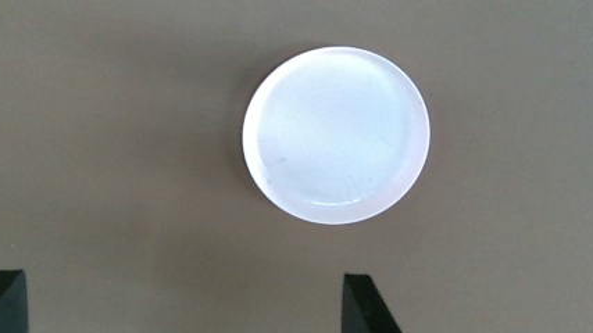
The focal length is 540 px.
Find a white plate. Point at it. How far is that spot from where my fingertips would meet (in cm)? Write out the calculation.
Where the fingertips would meet: at (190, 286), depth ≈ 16.4 cm
White plate: at (338, 117), depth ≈ 54.6 cm
Ahead = object depth - fingertip depth = 54.6 - 16.4 = 38.2 cm
Right of the fingertips ≈ 12.5 cm
Down from the fingertips ≈ -3.3 cm
Distance = √(ahead² + right² + down²) = √(38.2² + 12.5² + (-3.3)²) = 40.3 cm
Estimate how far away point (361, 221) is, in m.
0.571
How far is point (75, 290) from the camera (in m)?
0.612
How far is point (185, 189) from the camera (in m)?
0.577
